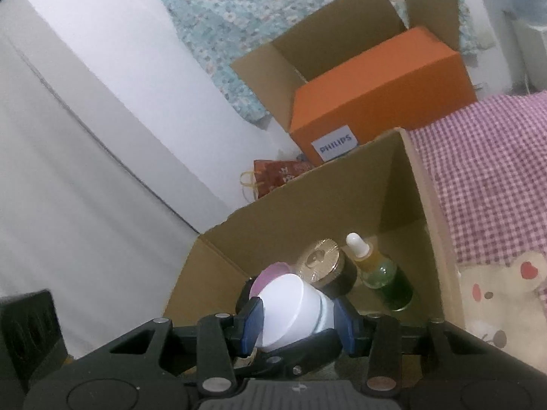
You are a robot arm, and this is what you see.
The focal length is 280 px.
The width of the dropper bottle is three centimetres.
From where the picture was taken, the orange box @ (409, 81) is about forty-five centimetres away.
